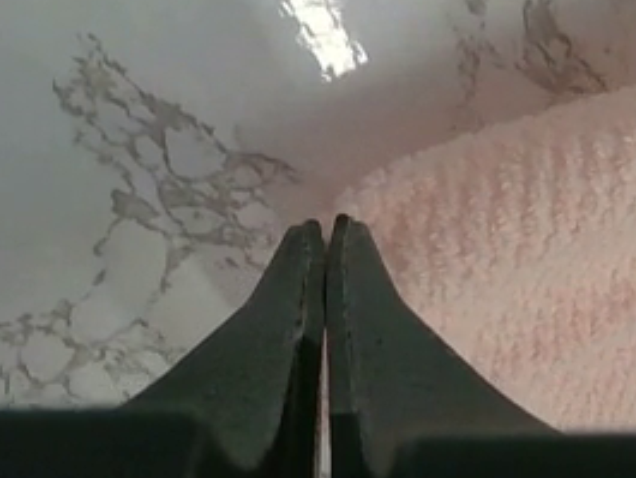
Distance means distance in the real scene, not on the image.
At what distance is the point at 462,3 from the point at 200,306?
0.077 metres

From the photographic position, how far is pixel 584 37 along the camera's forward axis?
193 mm

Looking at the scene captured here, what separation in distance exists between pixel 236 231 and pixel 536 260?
5.6cm

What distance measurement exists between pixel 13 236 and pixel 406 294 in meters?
0.068

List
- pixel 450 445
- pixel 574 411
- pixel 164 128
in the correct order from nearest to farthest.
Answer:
1. pixel 450 445
2. pixel 164 128
3. pixel 574 411

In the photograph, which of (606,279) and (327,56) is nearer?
(327,56)

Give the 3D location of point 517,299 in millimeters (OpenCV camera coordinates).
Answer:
(38, 11, 183)

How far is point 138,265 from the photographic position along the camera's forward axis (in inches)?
6.82

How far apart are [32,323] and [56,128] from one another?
3.6 centimetres

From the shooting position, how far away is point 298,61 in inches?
6.69

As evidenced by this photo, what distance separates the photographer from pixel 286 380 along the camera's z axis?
0.285 feet

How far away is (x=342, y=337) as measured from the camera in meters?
0.098

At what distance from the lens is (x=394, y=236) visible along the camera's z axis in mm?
164

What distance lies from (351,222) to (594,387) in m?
0.099

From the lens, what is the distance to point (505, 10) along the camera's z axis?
0.183m

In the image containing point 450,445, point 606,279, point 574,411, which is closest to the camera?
point 450,445

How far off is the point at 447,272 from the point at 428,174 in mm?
18

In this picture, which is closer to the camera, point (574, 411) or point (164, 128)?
point (164, 128)

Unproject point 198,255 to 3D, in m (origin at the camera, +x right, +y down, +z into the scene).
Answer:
(-0.022, 0.003, 0.177)

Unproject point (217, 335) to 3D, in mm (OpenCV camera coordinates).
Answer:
(-10, 10, 99)

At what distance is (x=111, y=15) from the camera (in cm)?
15.4

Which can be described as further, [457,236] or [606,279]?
[606,279]

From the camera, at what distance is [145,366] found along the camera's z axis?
182 mm
